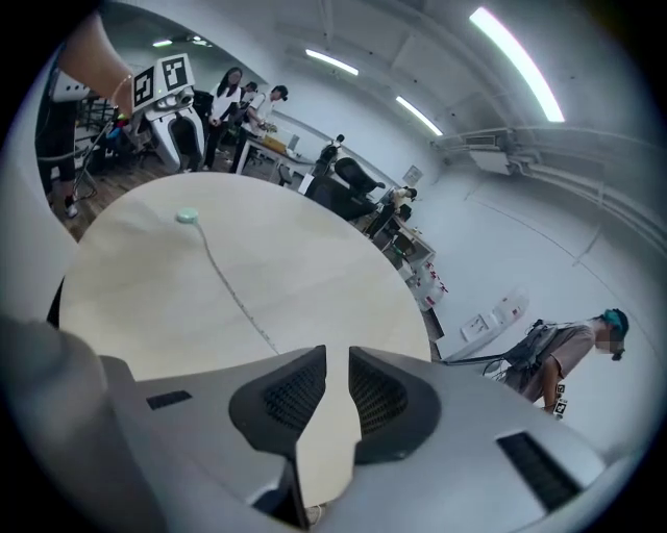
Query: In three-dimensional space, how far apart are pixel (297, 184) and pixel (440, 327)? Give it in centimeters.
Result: About 434.1 cm
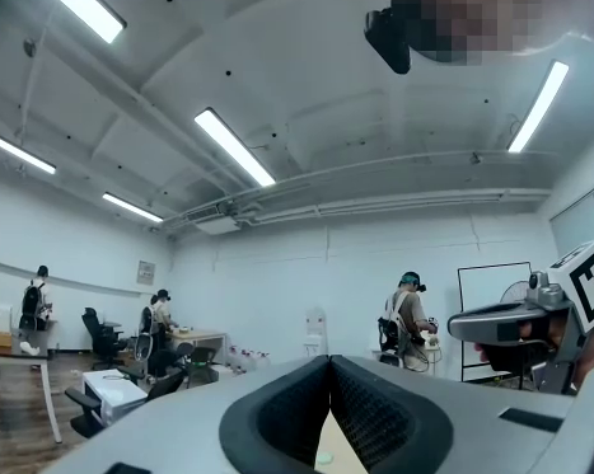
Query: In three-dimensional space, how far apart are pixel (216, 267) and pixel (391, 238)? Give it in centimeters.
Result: About 370.1 cm
